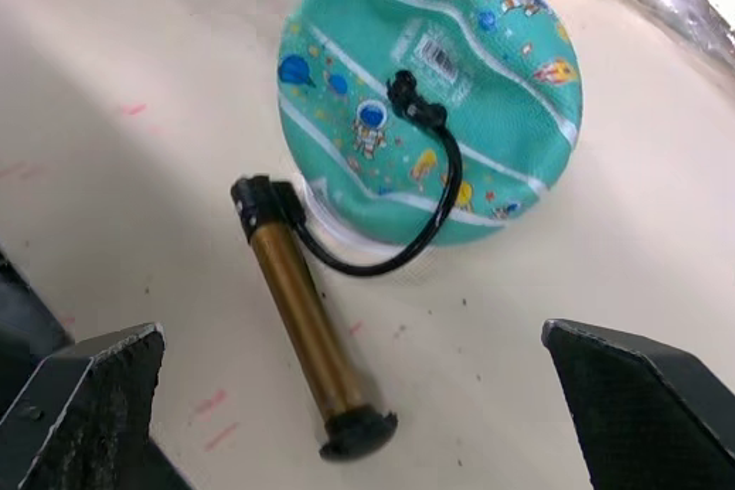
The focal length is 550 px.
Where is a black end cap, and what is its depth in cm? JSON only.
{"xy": [360, 432], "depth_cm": 28.1}
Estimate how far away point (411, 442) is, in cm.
31.5
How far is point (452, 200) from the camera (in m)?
0.282
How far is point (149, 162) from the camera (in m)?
0.372
